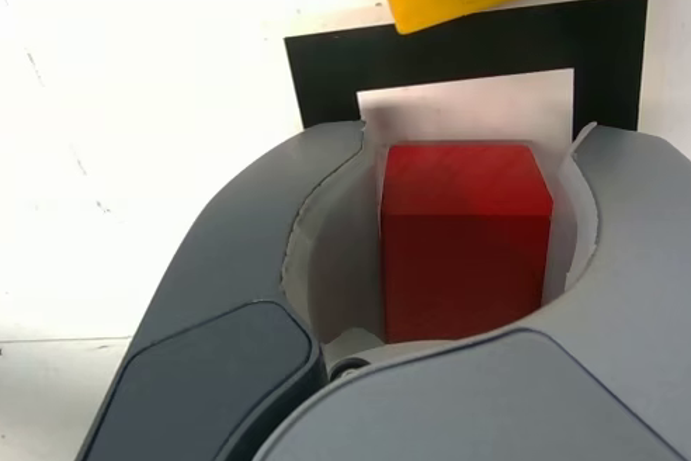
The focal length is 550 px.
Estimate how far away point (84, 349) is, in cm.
22.5
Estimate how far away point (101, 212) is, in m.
0.191
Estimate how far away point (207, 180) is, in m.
0.180
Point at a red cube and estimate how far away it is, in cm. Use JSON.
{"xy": [466, 207], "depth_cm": 12.9}
